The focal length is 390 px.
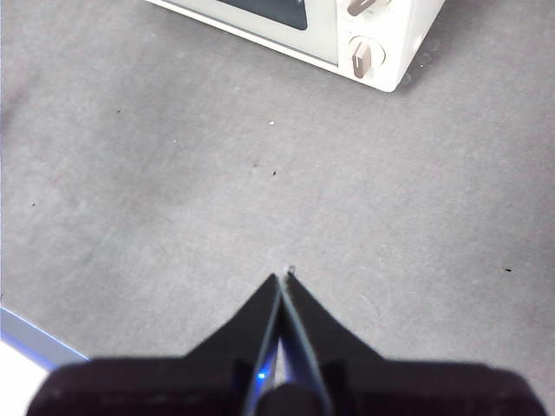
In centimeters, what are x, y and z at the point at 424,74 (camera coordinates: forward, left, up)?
(44.7, -15.9, 15.1)

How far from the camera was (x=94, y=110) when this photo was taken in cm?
49.5

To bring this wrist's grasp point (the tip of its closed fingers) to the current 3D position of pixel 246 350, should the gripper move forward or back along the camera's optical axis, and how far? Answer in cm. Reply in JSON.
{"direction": "back", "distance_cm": 5.3}

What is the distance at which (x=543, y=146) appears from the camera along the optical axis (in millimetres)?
403

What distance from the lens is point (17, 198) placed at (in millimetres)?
470

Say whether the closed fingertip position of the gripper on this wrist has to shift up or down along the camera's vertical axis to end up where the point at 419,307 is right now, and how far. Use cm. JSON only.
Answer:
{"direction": "down", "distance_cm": 7.0}

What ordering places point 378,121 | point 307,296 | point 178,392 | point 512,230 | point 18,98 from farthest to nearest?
point 18,98 > point 378,121 > point 512,230 > point 307,296 > point 178,392

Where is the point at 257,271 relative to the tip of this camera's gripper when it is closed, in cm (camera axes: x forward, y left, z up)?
(27.2, 2.8, -4.2)

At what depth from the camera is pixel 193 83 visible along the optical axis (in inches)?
19.18

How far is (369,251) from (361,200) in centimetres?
5.5

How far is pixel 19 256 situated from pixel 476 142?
0.520m

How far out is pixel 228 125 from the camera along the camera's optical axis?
46.2 centimetres

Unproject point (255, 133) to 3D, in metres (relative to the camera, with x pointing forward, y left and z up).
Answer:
(0.454, 0.034, 0.085)

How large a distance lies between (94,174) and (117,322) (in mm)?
177

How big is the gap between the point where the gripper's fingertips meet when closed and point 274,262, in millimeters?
274

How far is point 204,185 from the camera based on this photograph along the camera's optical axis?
44.3cm

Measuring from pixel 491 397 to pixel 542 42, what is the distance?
51.2 centimetres

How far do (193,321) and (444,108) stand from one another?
351mm

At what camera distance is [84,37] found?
0.534 meters

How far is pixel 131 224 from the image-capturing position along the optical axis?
0.440 m

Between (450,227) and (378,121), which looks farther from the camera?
(378,121)

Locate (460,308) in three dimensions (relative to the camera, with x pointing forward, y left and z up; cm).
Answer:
(36.8, -16.4, -9.6)

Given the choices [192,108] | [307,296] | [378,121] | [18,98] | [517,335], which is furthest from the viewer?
[18,98]

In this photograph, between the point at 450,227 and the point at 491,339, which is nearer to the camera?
the point at 491,339

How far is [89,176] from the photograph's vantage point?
18.36 inches

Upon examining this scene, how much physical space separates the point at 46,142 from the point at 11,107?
8.4cm

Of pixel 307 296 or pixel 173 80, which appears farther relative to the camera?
pixel 173 80
